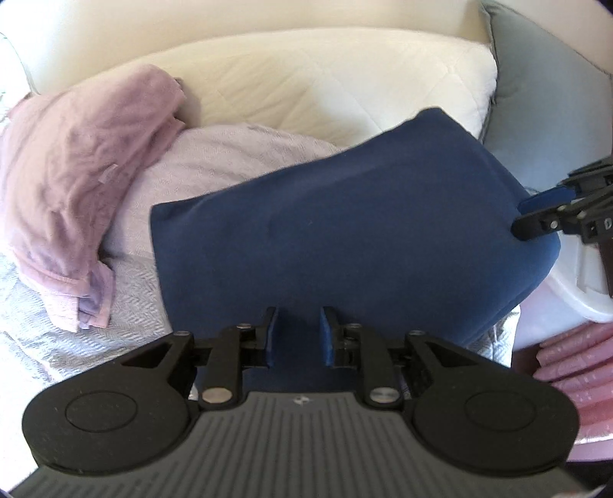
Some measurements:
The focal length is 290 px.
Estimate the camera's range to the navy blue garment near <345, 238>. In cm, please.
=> ~16.1 cm
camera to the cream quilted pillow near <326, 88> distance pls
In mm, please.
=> ~434 mm
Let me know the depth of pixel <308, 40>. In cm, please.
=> ~41.3 cm
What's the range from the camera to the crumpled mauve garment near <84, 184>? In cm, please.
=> ~32.4 cm
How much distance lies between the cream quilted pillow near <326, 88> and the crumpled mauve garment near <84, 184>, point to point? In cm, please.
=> ~41.9 cm
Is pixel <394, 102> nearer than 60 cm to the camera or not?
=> yep
